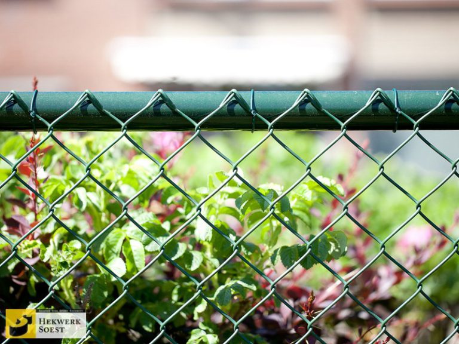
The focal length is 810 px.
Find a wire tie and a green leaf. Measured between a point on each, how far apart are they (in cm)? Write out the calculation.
Wire tie: pixel (396, 110), depth ≈ 91.1 cm
Green leaf: pixel (134, 255), depth ≈ 92.2 cm
Offset in the image plane ≈ 34.0 cm
Depth offset = 92.2 - 91.1 = 1.1 cm
Distance = √(offset in the image plane² + depth offset²) = √(34.0² + 1.1²) = 34.0 cm
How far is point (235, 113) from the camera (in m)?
0.897
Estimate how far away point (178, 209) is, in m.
1.018
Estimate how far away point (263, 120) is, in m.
0.896
